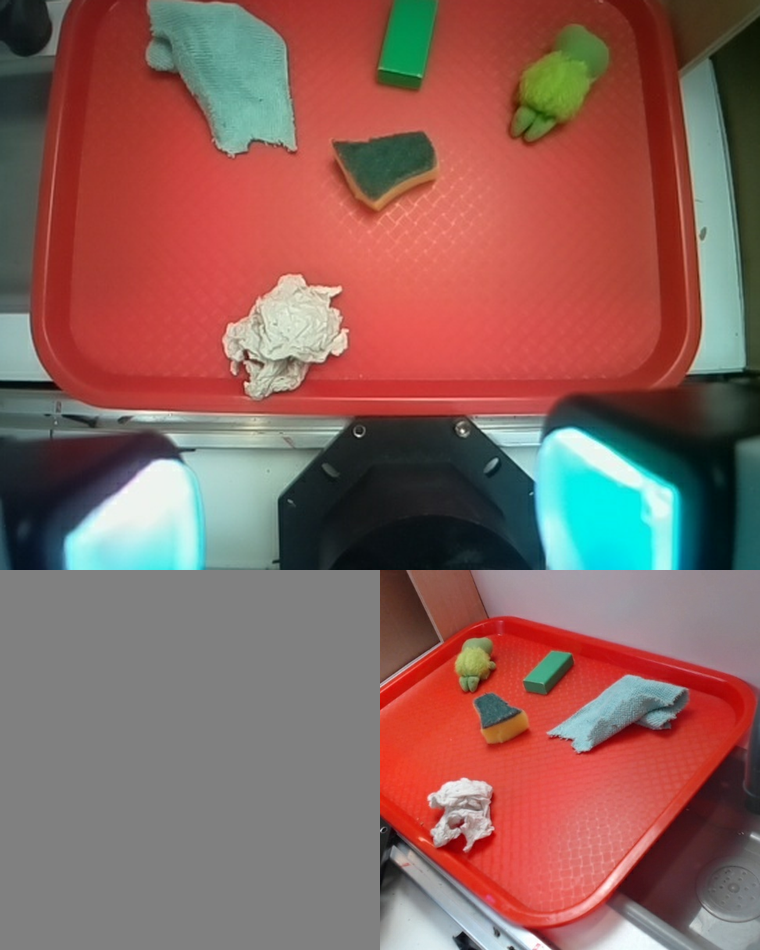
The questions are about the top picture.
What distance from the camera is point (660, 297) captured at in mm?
283

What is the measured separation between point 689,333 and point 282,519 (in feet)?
0.847

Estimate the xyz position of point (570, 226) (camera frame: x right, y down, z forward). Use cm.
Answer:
(11.8, -3.6, 28.3)

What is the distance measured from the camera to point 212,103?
263 mm

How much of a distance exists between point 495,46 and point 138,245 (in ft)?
0.836

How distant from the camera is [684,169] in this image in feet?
0.904

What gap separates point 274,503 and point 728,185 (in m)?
0.367

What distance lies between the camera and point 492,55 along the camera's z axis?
288 millimetres

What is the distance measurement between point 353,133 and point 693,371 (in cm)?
27.1

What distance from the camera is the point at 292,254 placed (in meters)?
0.270

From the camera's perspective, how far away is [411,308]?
0.273 meters

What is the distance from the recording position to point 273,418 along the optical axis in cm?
26.8

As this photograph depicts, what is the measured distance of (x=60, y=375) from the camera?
0.246 m

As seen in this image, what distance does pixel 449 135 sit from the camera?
28.1 centimetres

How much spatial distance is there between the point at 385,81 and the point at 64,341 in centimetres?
24.5

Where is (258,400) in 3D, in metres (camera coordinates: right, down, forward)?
(-0.066, 0.064, 0.250)

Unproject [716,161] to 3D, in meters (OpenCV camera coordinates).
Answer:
(0.235, -0.087, 0.307)

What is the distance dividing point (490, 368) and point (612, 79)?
206 millimetres
